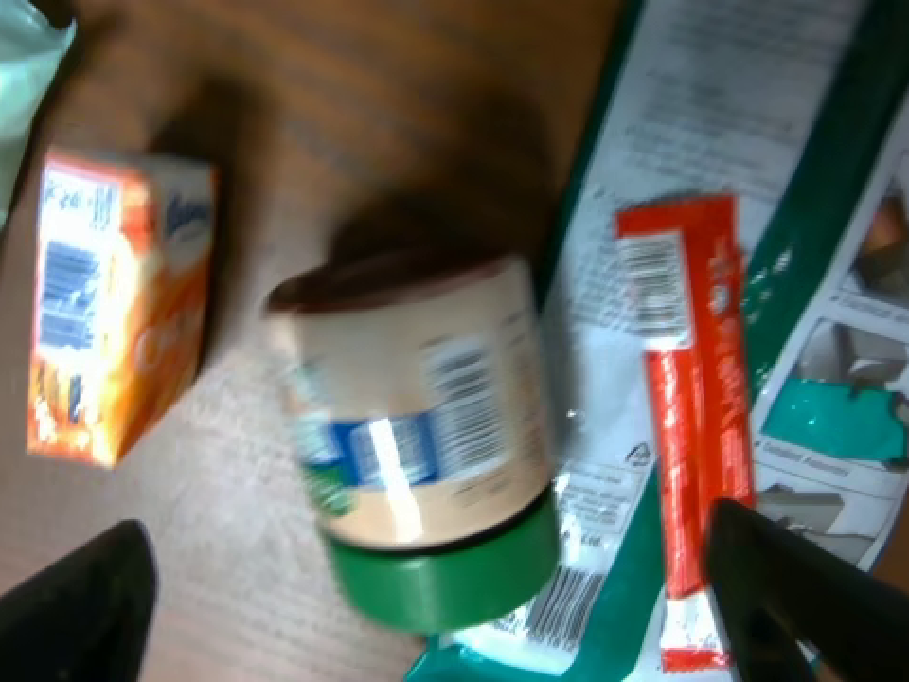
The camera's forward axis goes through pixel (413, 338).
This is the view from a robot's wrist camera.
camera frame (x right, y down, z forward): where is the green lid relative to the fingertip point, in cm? [0.7, 2.4, 4.7]
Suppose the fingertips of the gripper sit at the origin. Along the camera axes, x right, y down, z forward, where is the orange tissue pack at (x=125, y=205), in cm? [-6.2, -6.3, 3.7]
